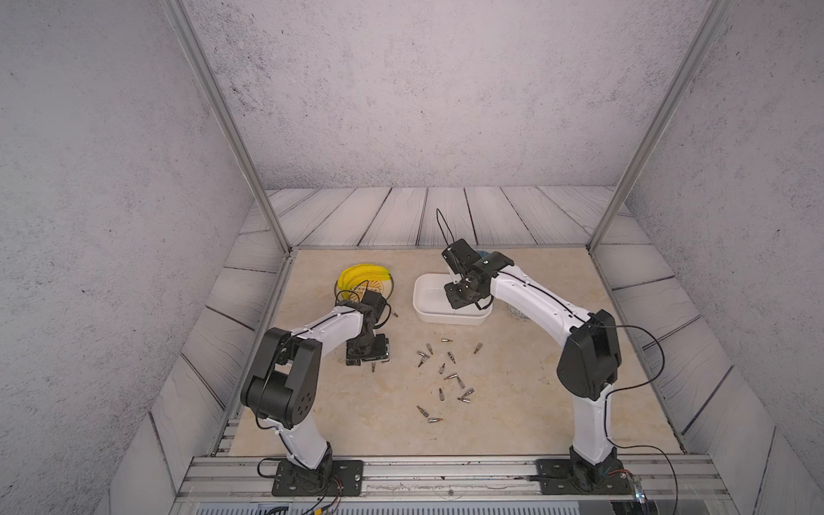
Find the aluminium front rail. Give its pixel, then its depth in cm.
(385, 477), 75.7 cm
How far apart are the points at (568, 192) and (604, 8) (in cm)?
49.7
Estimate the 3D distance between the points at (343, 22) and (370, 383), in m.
0.896
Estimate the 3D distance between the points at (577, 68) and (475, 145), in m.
0.308
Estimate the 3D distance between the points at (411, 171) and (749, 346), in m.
0.931
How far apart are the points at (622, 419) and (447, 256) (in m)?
0.624
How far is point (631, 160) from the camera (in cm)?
99.4
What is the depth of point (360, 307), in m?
0.698
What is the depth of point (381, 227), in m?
1.202
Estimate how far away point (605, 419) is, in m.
0.590
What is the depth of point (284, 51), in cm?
78.8
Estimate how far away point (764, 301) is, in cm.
64.3
